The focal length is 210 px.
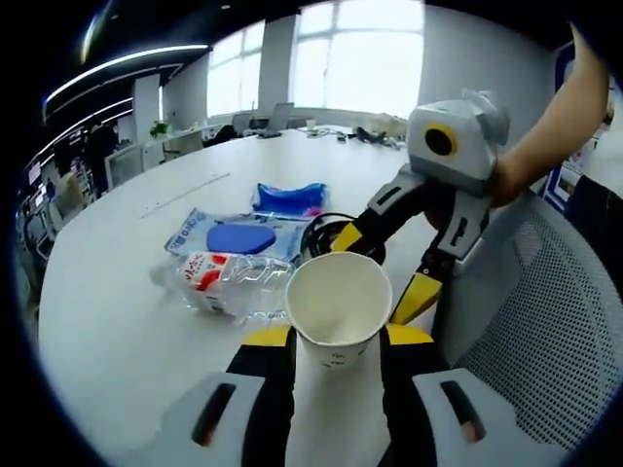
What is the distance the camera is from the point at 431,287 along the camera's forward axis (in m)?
0.122

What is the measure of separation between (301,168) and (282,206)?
0.258 m

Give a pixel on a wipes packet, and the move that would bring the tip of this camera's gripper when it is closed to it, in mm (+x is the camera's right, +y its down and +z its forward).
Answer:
(238, 235), offset (-132, -56, 149)

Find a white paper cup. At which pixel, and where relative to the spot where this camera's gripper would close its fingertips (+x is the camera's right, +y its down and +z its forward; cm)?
(338, 311), offset (0.7, 0.2, 2.1)

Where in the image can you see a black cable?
[326,229]

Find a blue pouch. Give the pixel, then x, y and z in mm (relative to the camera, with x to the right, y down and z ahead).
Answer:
[290,199], at (-74, -71, 359)

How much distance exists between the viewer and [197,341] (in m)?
0.154

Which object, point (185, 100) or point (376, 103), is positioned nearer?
point (376, 103)

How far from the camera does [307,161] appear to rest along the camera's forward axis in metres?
0.646

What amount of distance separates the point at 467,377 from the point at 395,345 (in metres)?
0.041

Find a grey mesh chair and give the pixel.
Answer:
[554, 331]

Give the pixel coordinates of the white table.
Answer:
(116,321)

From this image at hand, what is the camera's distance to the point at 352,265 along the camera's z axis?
5.60 inches

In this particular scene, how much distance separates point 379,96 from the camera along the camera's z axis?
190.8cm

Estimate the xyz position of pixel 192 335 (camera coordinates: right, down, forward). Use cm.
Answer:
(-14.2, 9.7, 15.7)

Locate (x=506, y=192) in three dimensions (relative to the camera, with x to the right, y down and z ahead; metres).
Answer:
(0.173, -0.047, 0.146)

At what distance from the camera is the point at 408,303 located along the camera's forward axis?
0.410 ft

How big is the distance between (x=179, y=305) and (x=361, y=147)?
95.7 centimetres

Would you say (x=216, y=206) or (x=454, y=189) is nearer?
(x=454, y=189)

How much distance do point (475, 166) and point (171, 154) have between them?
5.150m

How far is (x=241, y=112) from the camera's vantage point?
112.25 inches

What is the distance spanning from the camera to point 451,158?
0.409 feet
